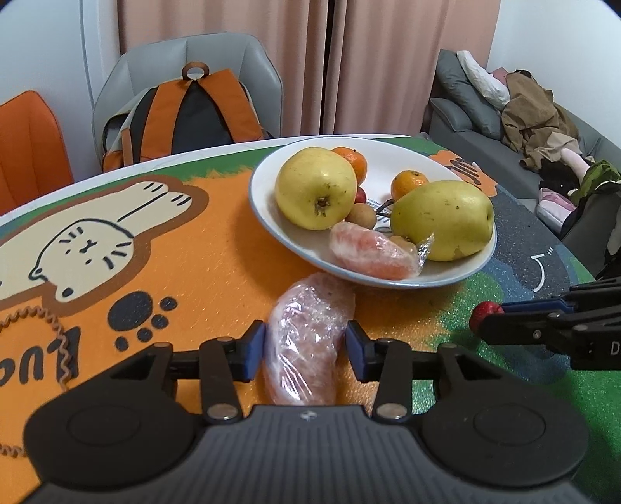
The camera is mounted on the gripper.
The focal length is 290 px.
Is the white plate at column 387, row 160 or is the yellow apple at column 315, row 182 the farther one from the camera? The white plate
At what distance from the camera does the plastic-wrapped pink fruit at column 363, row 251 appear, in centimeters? 15.9 centimeters
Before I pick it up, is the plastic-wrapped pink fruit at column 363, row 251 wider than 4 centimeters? No
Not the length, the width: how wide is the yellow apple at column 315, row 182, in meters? 0.056 meters
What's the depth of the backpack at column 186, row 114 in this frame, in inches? 20.0 inches
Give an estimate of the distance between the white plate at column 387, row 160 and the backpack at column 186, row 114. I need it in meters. 0.444 meters
